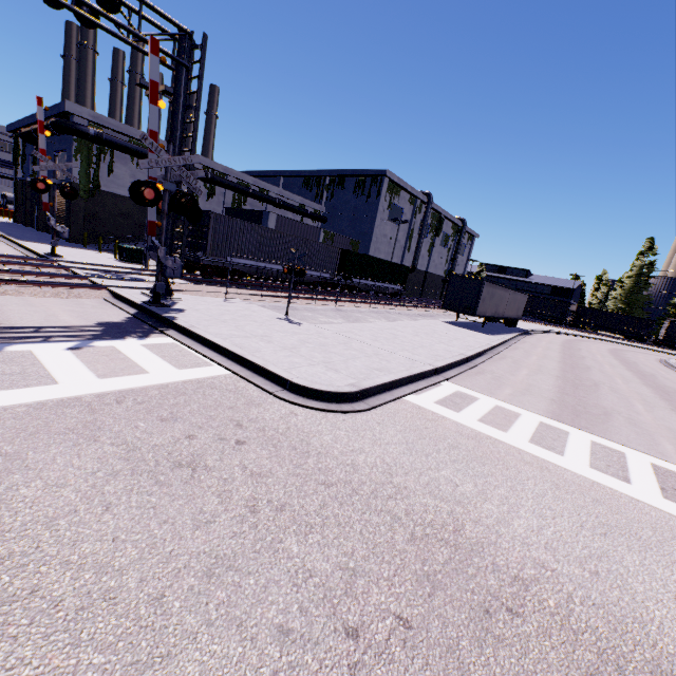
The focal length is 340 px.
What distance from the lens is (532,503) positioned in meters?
4.81

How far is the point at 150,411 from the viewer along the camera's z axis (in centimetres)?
519

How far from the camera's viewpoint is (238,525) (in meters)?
3.39

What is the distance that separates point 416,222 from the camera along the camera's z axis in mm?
54375

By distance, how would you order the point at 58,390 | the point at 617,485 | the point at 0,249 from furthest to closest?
the point at 0,249
the point at 617,485
the point at 58,390

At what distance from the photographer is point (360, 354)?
1035 cm

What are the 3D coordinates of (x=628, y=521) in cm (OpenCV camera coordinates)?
(418, 263, 485)

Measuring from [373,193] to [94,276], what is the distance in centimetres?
3856

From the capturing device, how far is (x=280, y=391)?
6789 millimetres

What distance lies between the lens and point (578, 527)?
447 centimetres

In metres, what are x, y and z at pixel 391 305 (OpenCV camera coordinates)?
(4.82, -2.91, 30.52)

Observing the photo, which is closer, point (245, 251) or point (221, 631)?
point (221, 631)

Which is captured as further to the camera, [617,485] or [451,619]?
[617,485]

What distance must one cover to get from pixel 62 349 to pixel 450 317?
33.5 m

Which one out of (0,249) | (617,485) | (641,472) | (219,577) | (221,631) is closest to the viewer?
(221,631)

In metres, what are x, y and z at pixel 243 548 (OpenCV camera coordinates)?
(-0.88, 1.96, 3.14)

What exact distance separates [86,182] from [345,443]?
34.4 m

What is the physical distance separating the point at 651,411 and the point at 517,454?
9334mm

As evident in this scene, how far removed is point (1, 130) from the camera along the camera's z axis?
60.1 meters

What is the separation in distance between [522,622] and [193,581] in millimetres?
2852

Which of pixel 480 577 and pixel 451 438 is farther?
pixel 451 438

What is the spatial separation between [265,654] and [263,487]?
5.78ft

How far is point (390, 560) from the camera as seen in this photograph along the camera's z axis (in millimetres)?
3348
